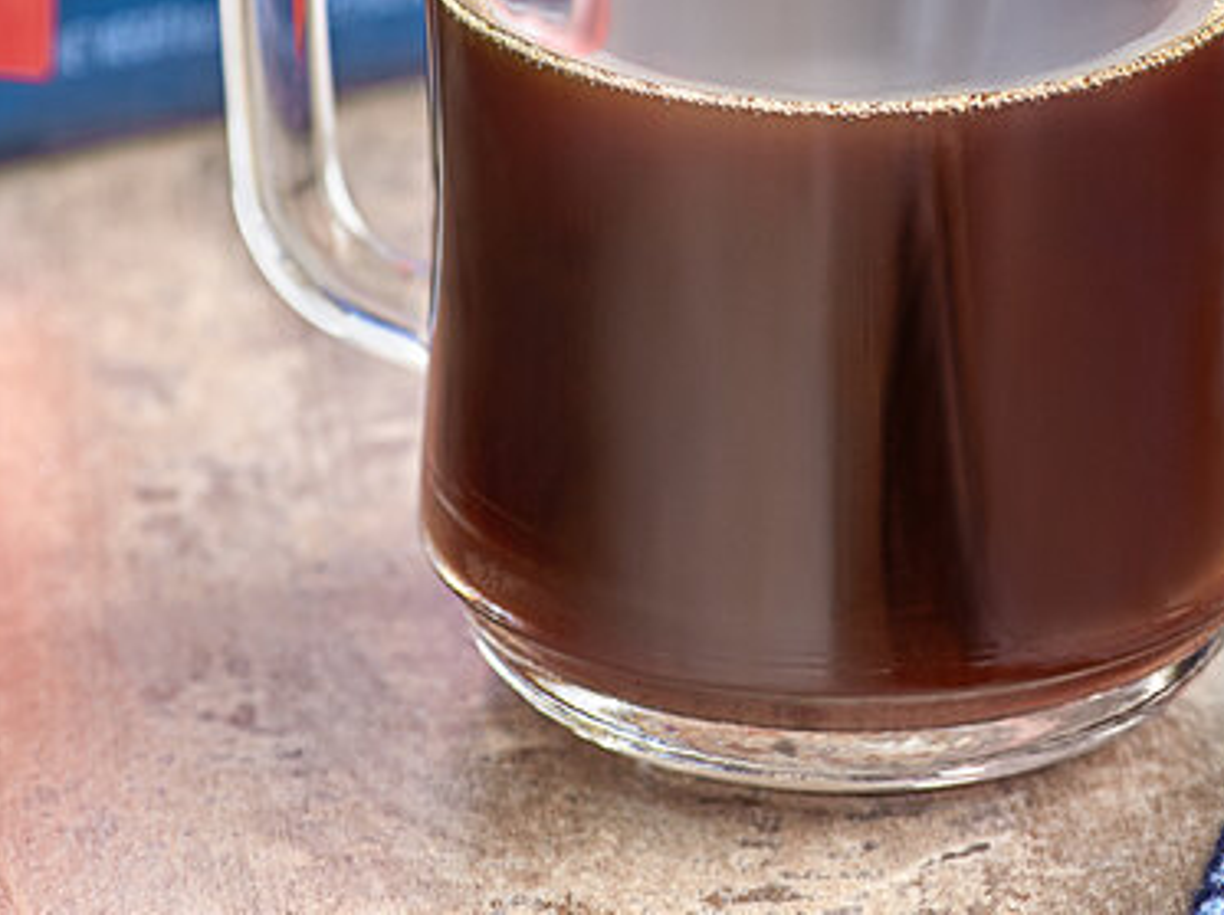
Say how far the black coffee @ (858,345) is from the clear glass mug @ (808,126). [cm] Return JSON.
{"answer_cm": 2.1}
please estimate depth for the clear glass mug @ (808,126)
[cm] Return JSON.
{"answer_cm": 42.2}
What's the z-distance of the black coffee @ (858,345) from the camera in cm? Return JSON.
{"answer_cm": 42.8}
Distance, the point at (799,418) to the mug base @ (835,742) in cm? Return JSON.
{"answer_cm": 3.2}
What distance separates the point at (1205,470) from the camera in cm? Return JSON.
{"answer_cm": 44.7}
I'd like the distance from the camera to the mug base @ (835,742). [cm] Return JSON.
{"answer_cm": 44.0}
Checking: how far is the point at (1137,477) from my camera right now in cm? Return JSON.
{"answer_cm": 44.0}
